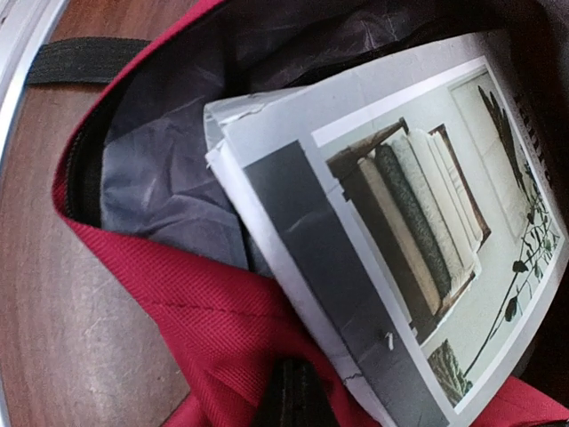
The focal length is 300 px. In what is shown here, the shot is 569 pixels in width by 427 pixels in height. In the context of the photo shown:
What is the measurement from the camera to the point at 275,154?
8.4 cm

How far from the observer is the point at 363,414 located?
88 mm

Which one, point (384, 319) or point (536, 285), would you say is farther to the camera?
point (536, 285)

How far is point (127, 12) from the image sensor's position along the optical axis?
4.82 inches

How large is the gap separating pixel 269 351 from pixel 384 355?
1.49 inches

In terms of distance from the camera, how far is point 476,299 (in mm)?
107

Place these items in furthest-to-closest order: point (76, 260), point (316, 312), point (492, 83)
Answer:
1. point (492, 83)
2. point (76, 260)
3. point (316, 312)

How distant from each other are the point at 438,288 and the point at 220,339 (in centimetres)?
7.8

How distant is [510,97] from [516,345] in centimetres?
14.1

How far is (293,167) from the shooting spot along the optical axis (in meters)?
0.09

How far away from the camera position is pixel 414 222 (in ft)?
0.32

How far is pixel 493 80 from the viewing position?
0.13 m

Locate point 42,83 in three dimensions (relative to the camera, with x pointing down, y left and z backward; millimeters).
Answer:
(-64, 123, -106)

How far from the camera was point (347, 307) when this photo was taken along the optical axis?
0.281ft

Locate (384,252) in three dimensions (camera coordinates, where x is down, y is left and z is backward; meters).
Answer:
(0.013, -0.031, -0.093)

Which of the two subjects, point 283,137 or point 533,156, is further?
point 533,156

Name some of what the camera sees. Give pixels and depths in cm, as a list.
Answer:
- white-edged book (400,231): 9.6 cm

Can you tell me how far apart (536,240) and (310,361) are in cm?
14.1
